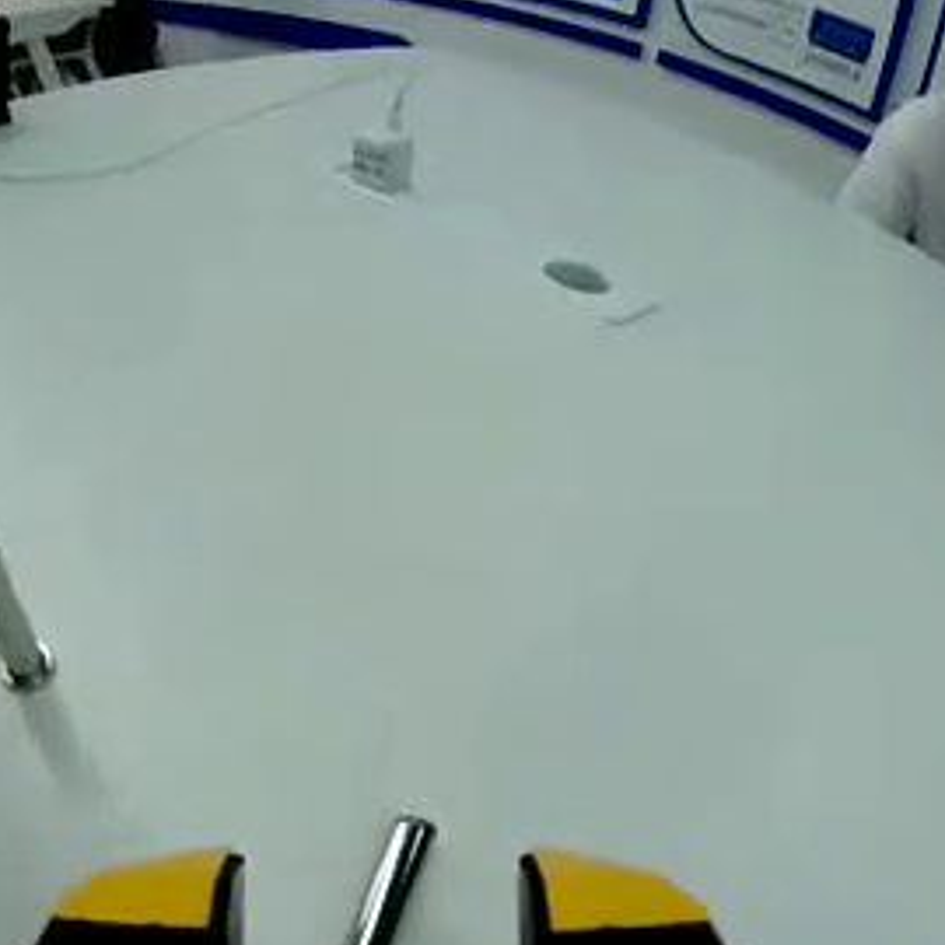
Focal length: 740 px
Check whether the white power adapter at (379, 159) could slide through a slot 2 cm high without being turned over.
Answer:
Nope.
